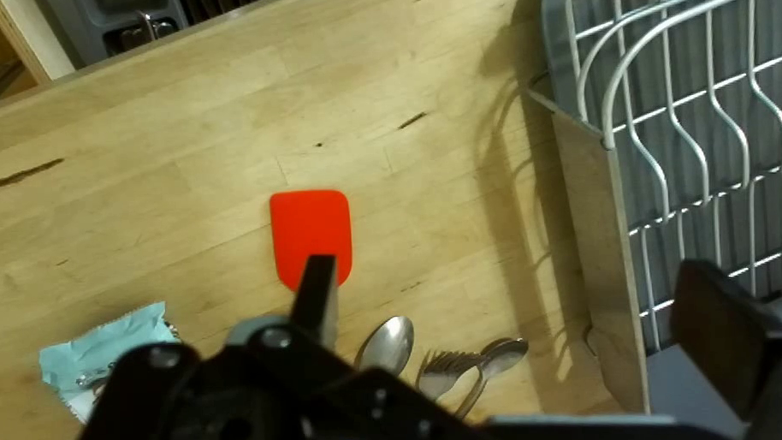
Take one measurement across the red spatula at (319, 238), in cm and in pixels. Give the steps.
Physical size ≈ 5.6 cm
Opposite edges: (274, 242), (351, 236)
Size in the image = √((351 - 274)² + (242 - 236)²) = 77 px
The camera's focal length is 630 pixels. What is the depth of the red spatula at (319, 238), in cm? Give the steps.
Distance from the camera = focal length × physical size / size in the image = 630 × 5.6 / 77 = 45.8 cm
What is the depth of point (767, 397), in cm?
9.2
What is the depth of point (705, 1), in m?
0.39
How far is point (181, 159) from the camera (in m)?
0.41
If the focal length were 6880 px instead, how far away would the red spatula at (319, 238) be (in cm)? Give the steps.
Distance from the camera = focal length × physical size / size in the image = 6880 × 5.6 / 77 = 500.4 cm
